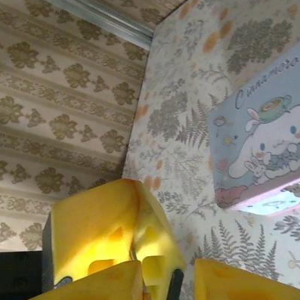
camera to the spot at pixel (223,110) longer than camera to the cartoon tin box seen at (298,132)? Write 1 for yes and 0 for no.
1
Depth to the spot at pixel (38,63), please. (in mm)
761 millimeters
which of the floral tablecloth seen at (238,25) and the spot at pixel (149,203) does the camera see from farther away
the floral tablecloth seen at (238,25)
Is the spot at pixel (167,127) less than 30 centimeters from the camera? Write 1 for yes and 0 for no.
0
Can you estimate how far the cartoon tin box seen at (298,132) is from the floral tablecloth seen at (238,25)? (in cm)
30.8 centimeters
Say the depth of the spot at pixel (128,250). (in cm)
10.4 centimeters
